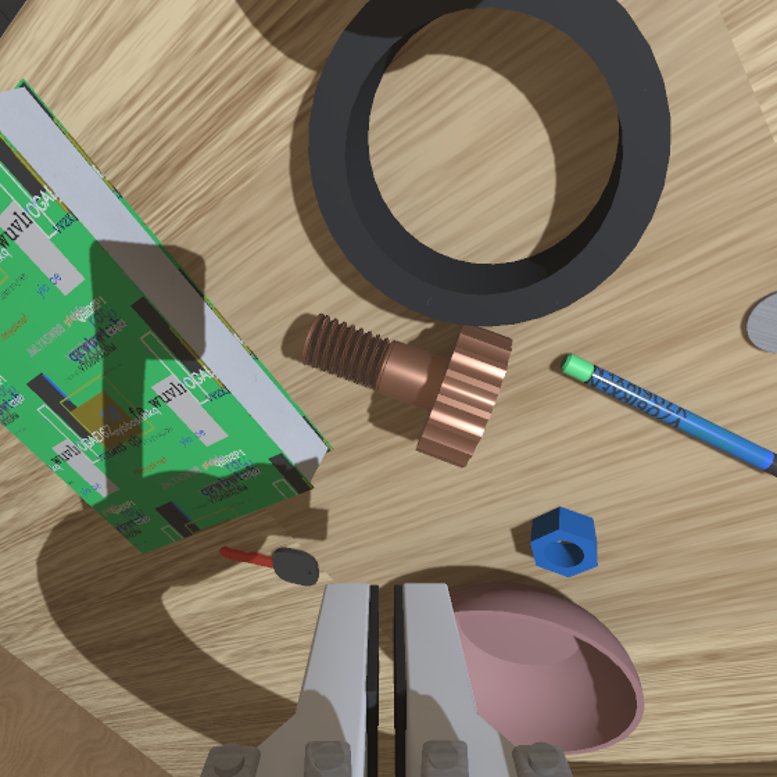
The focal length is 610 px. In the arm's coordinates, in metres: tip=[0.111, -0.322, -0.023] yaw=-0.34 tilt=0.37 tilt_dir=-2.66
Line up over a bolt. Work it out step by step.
Bolt: at (421, 379)
Going straight down, the gripper lands at: (443, 432)
Error right in the picture ≈ -0.011 m
Error up in the picture ≈ 0.009 m
Picture right, in the arm's axes = (cos(yaw), sin(yaw)) = (cos(-0.34), sin(-0.34)) = (0.943, -0.333)
Picture up, in the arm's axes = (-sin(yaw), cos(yaw)) = (0.333, 0.943)
Move = error right × picture right + error up × picture up = -0.011 × (0.943, -0.333) + 0.009 × (0.333, 0.943) = (-0.007, 0.012) m
New position = tip + move = (0.111, -0.322) + (-0.007, 0.012) = (0.104, -0.310) m
Distance to move = √((-0.007)² + 0.012²) = 0.014 m
Lined up before moving (within 0.02 m)? 0.014 < 0.02, so yes
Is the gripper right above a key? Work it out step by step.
Key: at (282, 564)
Going straight down, the gripper lands at: (443, 432)
Error right in the picture ≈ -0.088 m
Error up in the picture ≈ -0.146 m
Picture right, in the arm's axes = (cos(yaw), sin(yaw)) = (cos(-0.34), sin(-0.34)) = (0.943, -0.333)
Picture up, in the arm's axes = (-sin(yaw), cos(yaw)) = (0.333, 0.943)
Move = error right × picture right + error up × picture up = -0.088 × (0.943, -0.333) + (-0.146) × (0.333, 0.943) = (-0.132, -0.108) m
New position = tip + move = (0.111, -0.322) + (-0.132, -0.108) = (-0.021, -0.430) m
Distance to move = √((-0.132)² + (-0.108)²) = 0.171 m
Lined up (within 0.02 m)? 0.171 ≥ 0.02, so no
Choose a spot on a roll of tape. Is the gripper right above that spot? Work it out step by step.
Roll of tape: at (441, 274)
Going straight down, the gripper lands at: (443, 432)
Error right in the picture ≈ -0.009 m
Error up in the picture ≈ 0.039 m
Picture right, in the arm's axes = (cos(yaw), sin(yaw)) = (cos(-0.34), sin(-0.34)) = (0.943, -0.333)
Picture up, in the arm's axes = (-sin(yaw), cos(yaw)) = (0.333, 0.943)
Move = error right × picture right + error up × picture up = -0.009 × (0.943, -0.333) + 0.039 × (0.333, 0.943) = (0.005, 0.040) m
New position = tip + move = (0.111, -0.322) + (0.005, 0.040) = (0.116, -0.282) m
Distance to move = √(0.005² + 0.040²) = 0.040 m
Lined up (within 0.02 m)? 0.040 ≥ 0.02, so no
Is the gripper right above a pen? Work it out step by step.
Pen: at (669, 414)
Going straight down, the gripper lands at: (443, 432)
Error right in the picture ≈ 0.074 m
Error up in the picture ≈ -0.007 m (as if seen from straight overhead; perspective puts the point's pixel above the landing spot)
Picture right, in the arm's axes = (cos(yaw), sin(yaw)) = (cos(-0.34), sin(-0.34)) = (0.943, -0.333)
Picture up, in the arm's axes = (-sin(yaw), cos(yaw)) = (0.333, 0.943)
Move = error right × picture right + error up × picture up = 0.074 × (0.943, -0.333) + (-0.007) × (0.333, 0.943) = (0.067, -0.031) m
New position = tip + move = (0.111, -0.322) + (0.067, -0.031) = (0.178, -0.353) m
Distance to move = √(0.067² + (-0.031)²) = 0.074 m
Lined up (within 0.02 m)? 0.074 ≥ 0.02, so no
